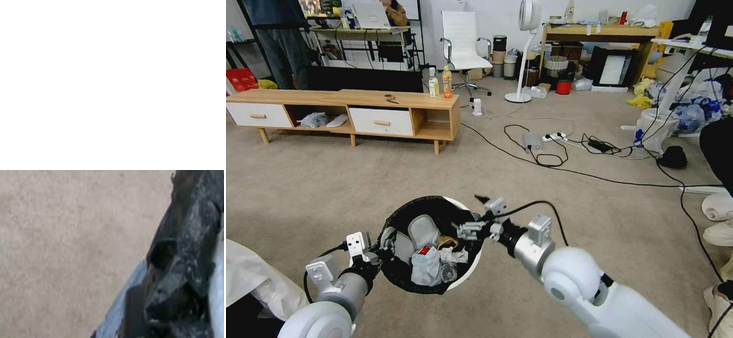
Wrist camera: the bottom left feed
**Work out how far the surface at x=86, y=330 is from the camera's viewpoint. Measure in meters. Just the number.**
0.631

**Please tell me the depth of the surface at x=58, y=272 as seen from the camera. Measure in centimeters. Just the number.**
70.5

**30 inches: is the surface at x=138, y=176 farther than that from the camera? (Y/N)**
Y.

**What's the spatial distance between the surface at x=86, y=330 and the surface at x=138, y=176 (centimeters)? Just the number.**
63.0

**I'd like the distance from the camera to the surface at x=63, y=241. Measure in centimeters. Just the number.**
77.4

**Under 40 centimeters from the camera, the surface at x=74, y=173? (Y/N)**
N.

